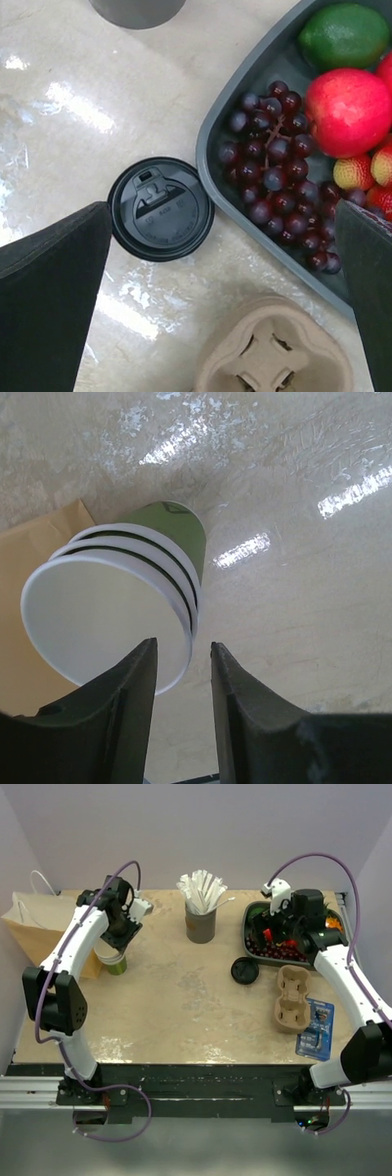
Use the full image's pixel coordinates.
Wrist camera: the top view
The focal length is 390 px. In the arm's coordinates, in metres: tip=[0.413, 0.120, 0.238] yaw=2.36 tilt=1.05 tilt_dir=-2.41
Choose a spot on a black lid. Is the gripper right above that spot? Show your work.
Black lid: at (162, 207)
Spot straight below the gripper: (203, 221)
Gap right in the image ≈ -0.036 m
Gap up in the image ≈ 0.012 m
Image right, in the arm's axes = (cos(yaw), sin(yaw)) = (cos(2.36), sin(2.36)) = (-0.710, 0.704)
Image up, in the arm's axes = (-sin(yaw), cos(yaw)) = (-0.704, -0.710)
Move = gap right × image right + gap up × image up = -0.036 × (-0.710, 0.704) + 0.012 × (-0.704, -0.710) = (0.017, -0.034) m
New position = tip + move = (0.413, 0.120) + (0.017, -0.034) = (0.430, 0.086) m
Distance to move = √(0.017² + (-0.034)²) = 0.038 m
Lined up (within 0.02 m)? 0.038 ≥ 0.02, so no
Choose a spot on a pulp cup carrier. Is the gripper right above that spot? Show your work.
Pulp cup carrier: at (272, 352)
Spot straight below the gripper: (203, 221)
Gap right in the image ≈ 0.060 m
Gap up in the image ≈ -0.111 m
Image right, in the arm's axes = (cos(yaw), sin(yaw)) = (cos(2.36), sin(2.36)) = (-0.710, 0.704)
Image up, in the arm's axes = (-sin(yaw), cos(yaw)) = (-0.704, -0.710)
Move = gap right × image right + gap up × image up = 0.060 × (-0.710, 0.704) + (-0.111) × (-0.704, -0.710) = (0.036, 0.121) m
New position = tip + move = (0.413, 0.120) + (0.036, 0.121) = (0.449, 0.241) m
Distance to move = √(0.036² + 0.121²) = 0.126 m
Lined up (within 0.02 m)? 0.126 ≥ 0.02, so no
